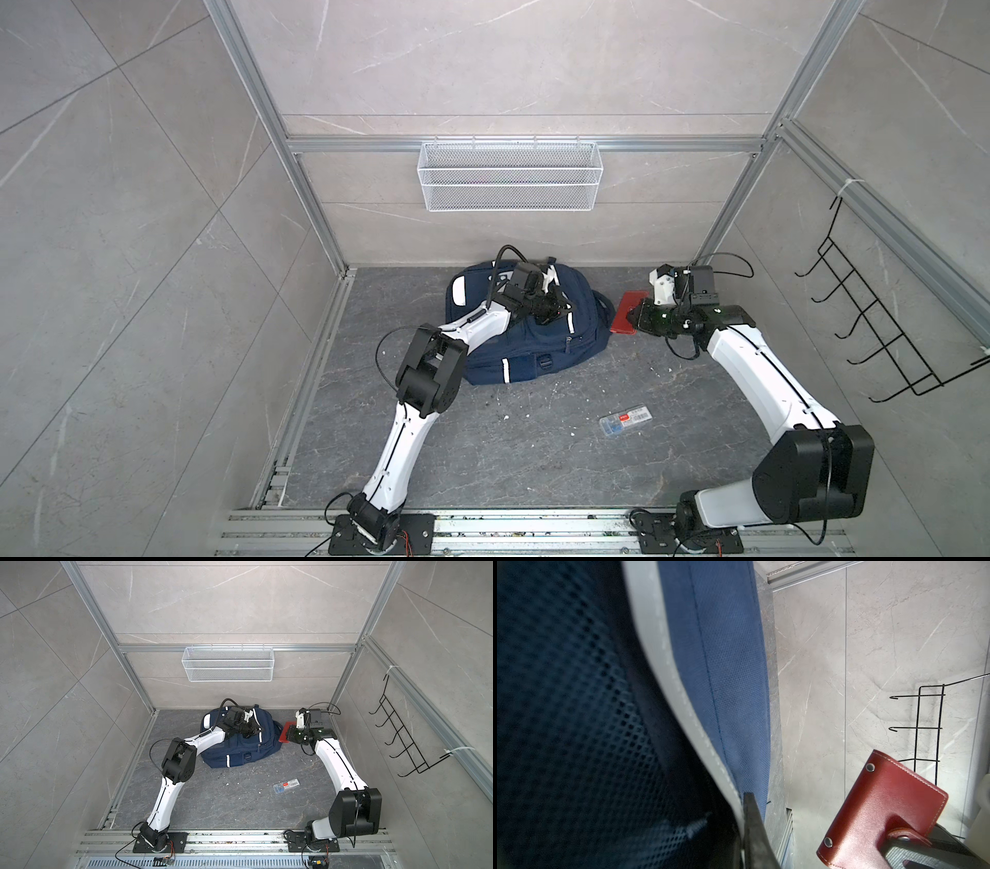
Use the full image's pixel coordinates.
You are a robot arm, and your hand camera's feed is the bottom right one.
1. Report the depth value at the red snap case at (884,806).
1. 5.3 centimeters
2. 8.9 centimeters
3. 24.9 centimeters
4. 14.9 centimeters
4
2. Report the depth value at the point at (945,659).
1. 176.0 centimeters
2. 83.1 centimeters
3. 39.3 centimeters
3
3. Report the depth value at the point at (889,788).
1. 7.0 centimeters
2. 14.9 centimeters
2
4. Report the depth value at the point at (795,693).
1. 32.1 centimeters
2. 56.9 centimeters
2
